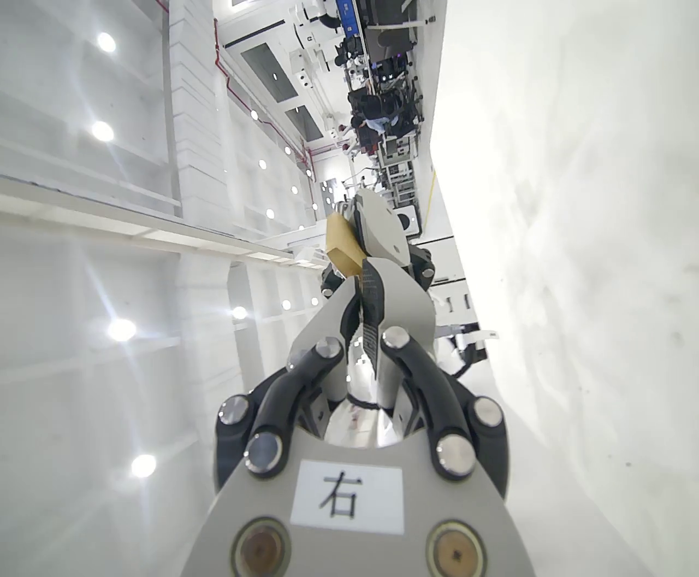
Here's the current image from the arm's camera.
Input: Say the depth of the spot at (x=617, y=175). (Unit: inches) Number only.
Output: 5.5
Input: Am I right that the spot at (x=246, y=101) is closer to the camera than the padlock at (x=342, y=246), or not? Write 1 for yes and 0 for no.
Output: 0
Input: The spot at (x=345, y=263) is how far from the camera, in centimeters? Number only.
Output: 14.6
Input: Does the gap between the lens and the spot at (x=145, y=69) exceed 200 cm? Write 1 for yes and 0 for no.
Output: 1
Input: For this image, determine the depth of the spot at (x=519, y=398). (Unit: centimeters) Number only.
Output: 45.3
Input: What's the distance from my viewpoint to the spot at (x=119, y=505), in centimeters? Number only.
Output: 234.1
